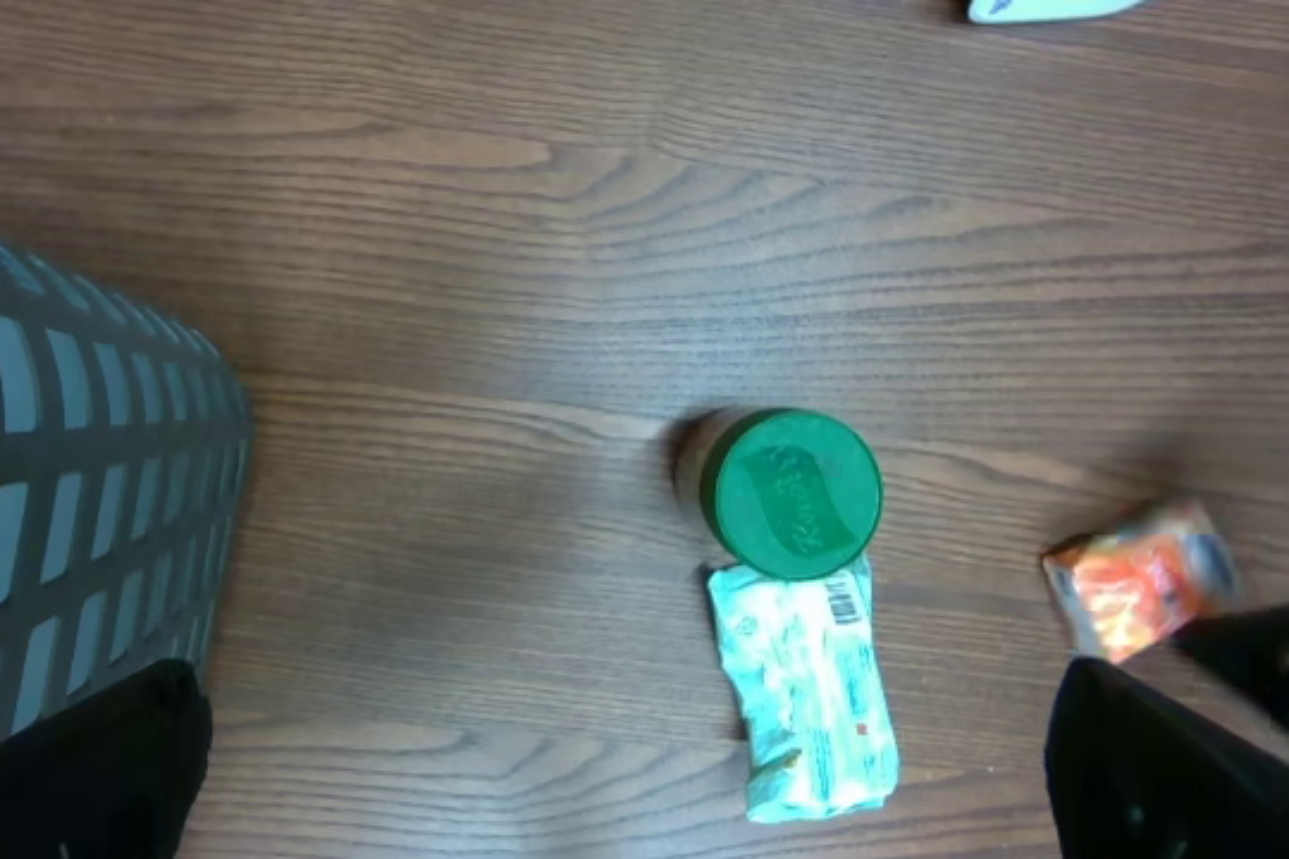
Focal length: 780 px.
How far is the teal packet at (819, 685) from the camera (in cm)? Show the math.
Physical span ≈ 6.4 cm
Endpoints: (741, 698), (880, 676)
Apparent span = sqrt((880 - 741)^2 + (698 - 676)^2) = 141 px
Distance = focal length * physical span / apparent span = 780 * 6.4 / 141 = 35.4 cm
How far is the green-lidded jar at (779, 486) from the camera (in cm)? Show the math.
Physical span ≈ 6.3 cm
Endpoints: (779, 409), (779, 576)
Apparent span = 576 - 409 = 167 px
Distance = focal length * physical span / apparent span = 780 * 6.3 / 167 = 29.4 cm
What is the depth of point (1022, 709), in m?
0.39
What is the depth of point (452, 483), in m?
0.37
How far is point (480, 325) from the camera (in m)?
0.37
